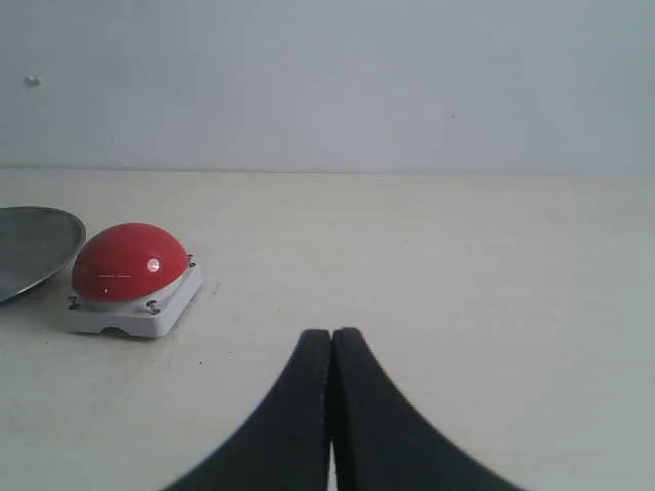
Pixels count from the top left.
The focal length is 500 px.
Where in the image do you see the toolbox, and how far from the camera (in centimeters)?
I'd need a view that shows the toolbox, and this one doesn't.
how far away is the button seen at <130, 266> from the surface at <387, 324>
21.2 cm
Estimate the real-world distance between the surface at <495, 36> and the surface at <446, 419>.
45.1 cm
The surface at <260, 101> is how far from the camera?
65.7 cm
